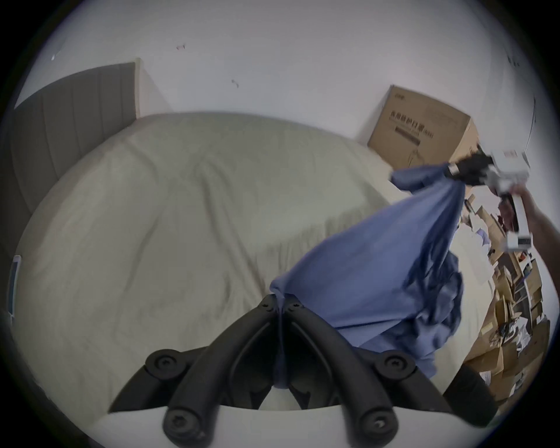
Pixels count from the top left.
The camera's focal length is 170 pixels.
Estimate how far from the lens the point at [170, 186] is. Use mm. About 254 millimeters.
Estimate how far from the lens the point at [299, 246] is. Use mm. About 233 millimeters.
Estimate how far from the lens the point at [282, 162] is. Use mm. About 403 millimeters.
